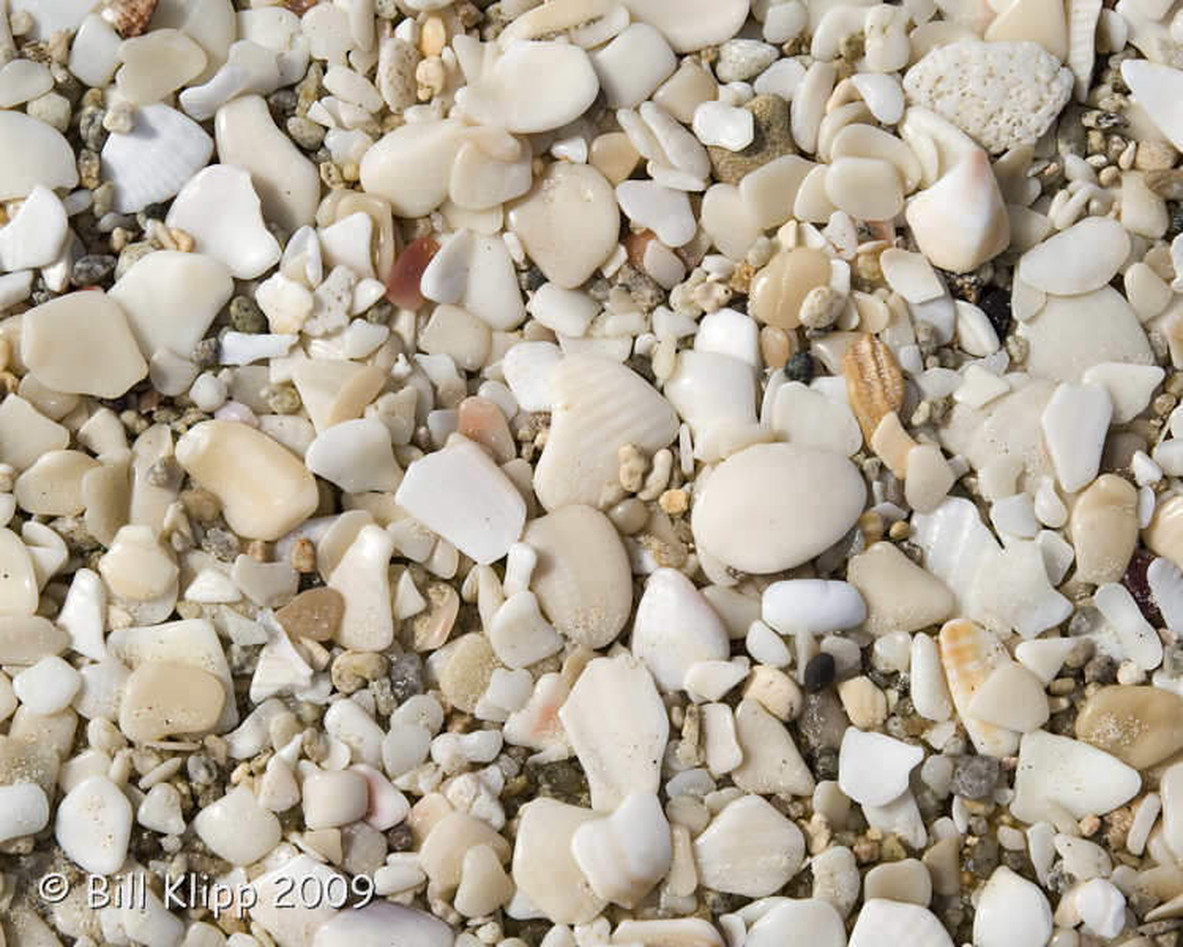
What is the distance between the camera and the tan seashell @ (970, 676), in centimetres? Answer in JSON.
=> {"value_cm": 28.9}
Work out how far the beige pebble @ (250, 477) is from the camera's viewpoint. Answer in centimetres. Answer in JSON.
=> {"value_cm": 29.3}
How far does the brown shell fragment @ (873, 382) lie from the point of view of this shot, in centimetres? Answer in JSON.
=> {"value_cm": 29.5}
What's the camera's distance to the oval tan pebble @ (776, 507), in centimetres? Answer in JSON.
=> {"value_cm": 29.0}
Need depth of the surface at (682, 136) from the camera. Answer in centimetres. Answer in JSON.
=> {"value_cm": 30.4}
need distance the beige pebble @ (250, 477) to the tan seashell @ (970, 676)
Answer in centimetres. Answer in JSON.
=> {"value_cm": 10.3}
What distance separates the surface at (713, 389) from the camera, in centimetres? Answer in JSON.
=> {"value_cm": 29.7}
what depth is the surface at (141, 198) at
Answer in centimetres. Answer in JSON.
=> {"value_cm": 30.5}
